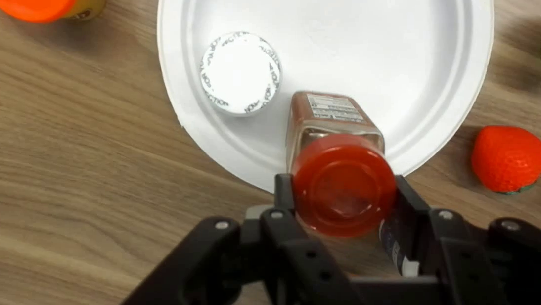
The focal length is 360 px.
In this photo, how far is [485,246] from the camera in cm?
11.5

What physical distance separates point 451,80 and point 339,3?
0.093m

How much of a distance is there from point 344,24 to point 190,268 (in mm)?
208

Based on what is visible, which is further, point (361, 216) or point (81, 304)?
point (81, 304)

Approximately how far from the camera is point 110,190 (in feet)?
0.925

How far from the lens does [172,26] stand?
23.6 centimetres

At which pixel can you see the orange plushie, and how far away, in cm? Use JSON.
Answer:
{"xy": [508, 159], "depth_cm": 23.0}

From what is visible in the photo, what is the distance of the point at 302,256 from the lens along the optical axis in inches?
3.77

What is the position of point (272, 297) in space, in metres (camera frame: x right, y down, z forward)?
(0.001, 0.046, 0.117)

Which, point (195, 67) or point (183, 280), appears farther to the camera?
point (195, 67)

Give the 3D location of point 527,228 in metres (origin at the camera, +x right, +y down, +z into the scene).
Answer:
(0.082, 0.024, 0.116)

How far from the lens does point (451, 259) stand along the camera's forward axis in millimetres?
94

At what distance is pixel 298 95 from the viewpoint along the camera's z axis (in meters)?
0.233

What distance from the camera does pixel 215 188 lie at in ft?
0.918

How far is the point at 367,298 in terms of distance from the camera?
87 mm

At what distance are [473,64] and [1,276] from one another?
0.393 m

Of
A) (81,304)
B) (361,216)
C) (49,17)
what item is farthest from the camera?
(81,304)

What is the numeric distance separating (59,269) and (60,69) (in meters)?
0.160
